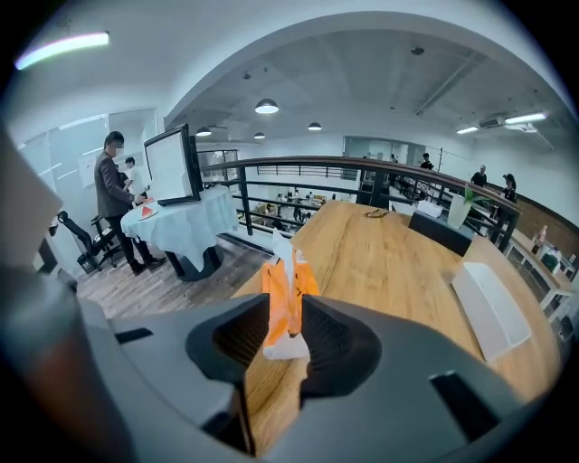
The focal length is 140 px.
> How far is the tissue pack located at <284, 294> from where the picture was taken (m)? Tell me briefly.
It's 0.16 m away.
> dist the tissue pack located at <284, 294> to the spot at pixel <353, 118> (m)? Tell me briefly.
~6.11 m
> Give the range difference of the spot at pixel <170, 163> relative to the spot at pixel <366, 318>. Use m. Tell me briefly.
Around 0.56 m deeper.
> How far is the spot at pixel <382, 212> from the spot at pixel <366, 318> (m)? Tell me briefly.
Around 0.65 m.
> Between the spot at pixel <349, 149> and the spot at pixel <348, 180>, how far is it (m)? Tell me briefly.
That's roughly 1.35 m.
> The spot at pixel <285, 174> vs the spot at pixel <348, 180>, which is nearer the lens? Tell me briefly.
The spot at pixel <348, 180> is the nearer one.
